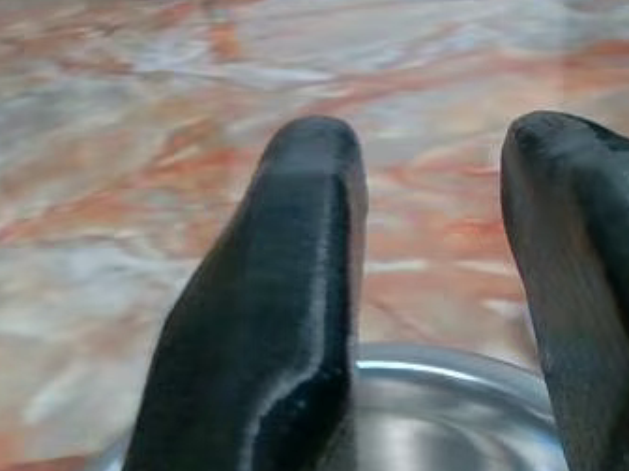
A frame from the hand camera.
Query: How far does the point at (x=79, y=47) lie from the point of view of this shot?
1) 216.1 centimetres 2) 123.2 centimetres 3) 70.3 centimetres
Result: 3) 70.3 centimetres
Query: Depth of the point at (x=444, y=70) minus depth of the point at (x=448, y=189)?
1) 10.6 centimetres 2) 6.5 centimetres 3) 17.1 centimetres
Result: 3) 17.1 centimetres
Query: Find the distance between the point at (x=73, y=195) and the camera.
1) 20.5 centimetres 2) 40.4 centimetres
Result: 2) 40.4 centimetres
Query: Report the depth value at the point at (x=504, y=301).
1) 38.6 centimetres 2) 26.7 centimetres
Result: 2) 26.7 centimetres
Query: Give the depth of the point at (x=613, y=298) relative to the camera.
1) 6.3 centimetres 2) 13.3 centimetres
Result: 1) 6.3 centimetres
